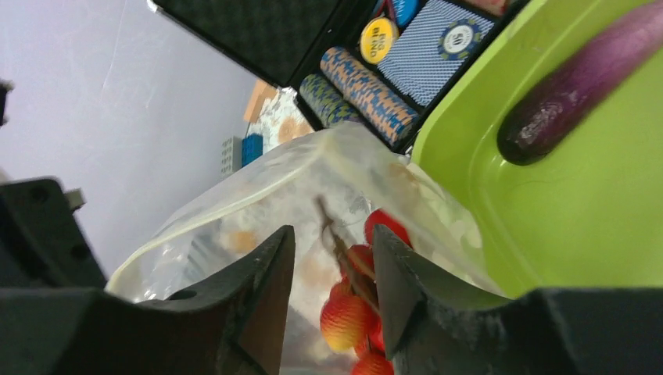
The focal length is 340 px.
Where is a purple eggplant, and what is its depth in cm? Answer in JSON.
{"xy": [546, 115], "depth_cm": 23.7}
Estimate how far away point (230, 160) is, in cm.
56.1
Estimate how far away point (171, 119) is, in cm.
60.4
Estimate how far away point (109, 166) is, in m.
0.559
